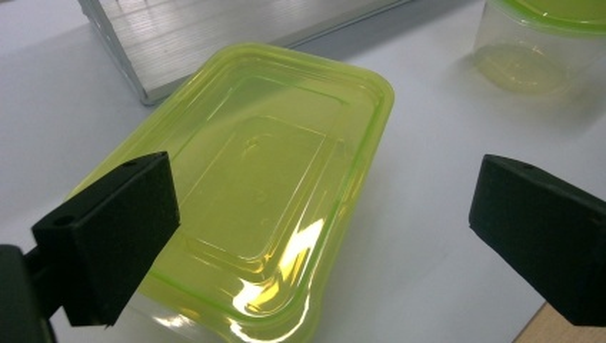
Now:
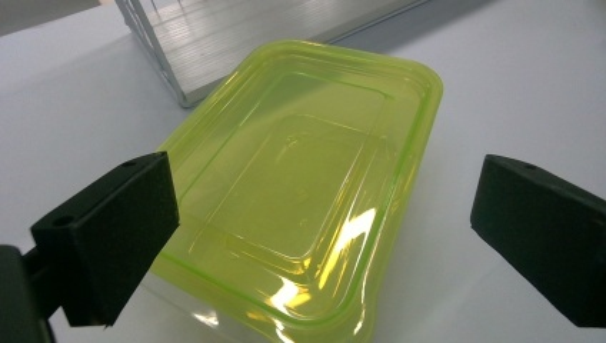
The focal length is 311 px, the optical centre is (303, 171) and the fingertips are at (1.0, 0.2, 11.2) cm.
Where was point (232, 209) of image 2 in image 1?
[193, 210]
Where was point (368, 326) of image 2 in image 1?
[312, 321]
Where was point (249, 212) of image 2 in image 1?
[210, 213]
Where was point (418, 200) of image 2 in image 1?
[371, 202]
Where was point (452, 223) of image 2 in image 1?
[402, 223]
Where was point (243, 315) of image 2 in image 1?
[200, 315]
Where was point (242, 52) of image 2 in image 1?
[206, 50]
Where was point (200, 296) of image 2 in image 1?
[160, 300]
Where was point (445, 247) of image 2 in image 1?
[394, 247]
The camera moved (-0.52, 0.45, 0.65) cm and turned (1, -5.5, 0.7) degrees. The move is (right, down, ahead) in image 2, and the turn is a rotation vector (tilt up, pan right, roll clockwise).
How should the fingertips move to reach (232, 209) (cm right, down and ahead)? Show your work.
In image 1: (193, 210)
Lens distortion: small
Corrected for the turn = (193, 210) rotated by (-1, 5.5, -0.7) degrees = (226, 215)
Parallax in x = 226 - 232 = -6 px, too small to triangulate
Depth by eye ≈ 17.6 cm
Right of the camera = (x - centre x) · depth / focal length = (232 - 303) · 17.6 / 311 = -4.0 cm
Down from the camera = (y - centre y) · depth / focal length = (209 - 171) · 17.6 / 311 = 2.2 cm
Offset = (right, down, depth) - fingertips = (-4.0, 2.2, 17.6) - (1.0, 0.2, 11.2) = (-5.0, 2.0, 6.4) cm
Would closing now pinch that exact spot? no
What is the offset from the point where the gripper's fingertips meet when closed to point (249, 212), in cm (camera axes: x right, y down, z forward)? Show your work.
In image 1: (210, 213)
Lens distortion: small
Corrected for the turn = (210, 213) rotated by (-1, 5.5, -0.7) degrees = (242, 218)
Parallax in x = 242 - 249 = -7 px, too small to triangulate
Depth by eye ≈ 17.4 cm
Right of the camera = (x - centre x) · depth / focal length = (249 - 303) · 17.4 / 311 = -3.0 cm
Down from the camera = (y - centre y) · depth / focal length = (212 - 171) · 17.4 / 311 = 2.3 cm
Offset = (right, down, depth) - fingertips = (-3.0, 2.3, 17.4) - (1.0, 0.2, 11.2) = (-4.0, 2.1, 6.2) cm
Would closing now pinch that exact spot? no
